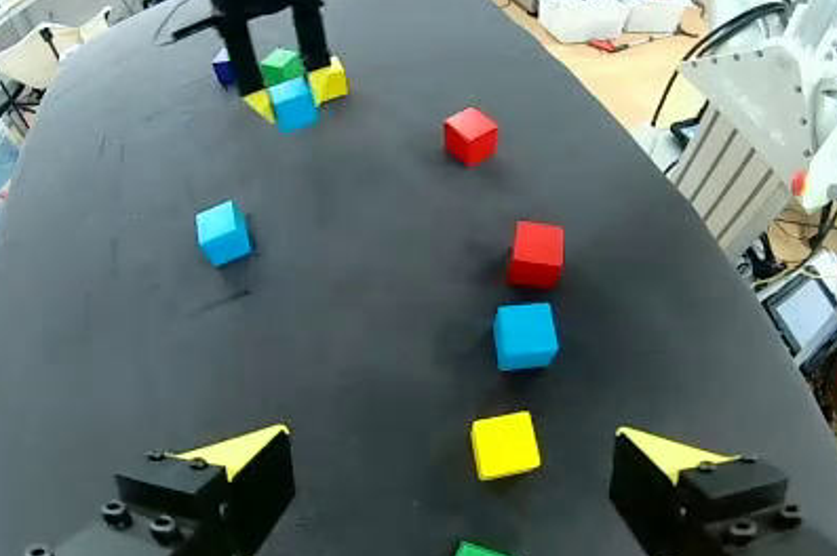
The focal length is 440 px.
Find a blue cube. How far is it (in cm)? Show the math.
Location: (526, 331)
Edges: (523, 306), (528, 367)
Size in the image = √((528 - 523)² + (367 - 306)²) = 61 px
True size ≈ 3.5 cm
Depth = focal length · true size / size in the image = 440 · 3.5 / 61 = 25.2 cm
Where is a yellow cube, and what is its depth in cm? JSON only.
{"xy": [502, 441], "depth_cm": 21.4}
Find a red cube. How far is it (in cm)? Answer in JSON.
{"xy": [469, 131], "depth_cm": 32.3}
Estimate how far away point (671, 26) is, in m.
1.858
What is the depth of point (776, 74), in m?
0.395
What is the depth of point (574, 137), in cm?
36.6
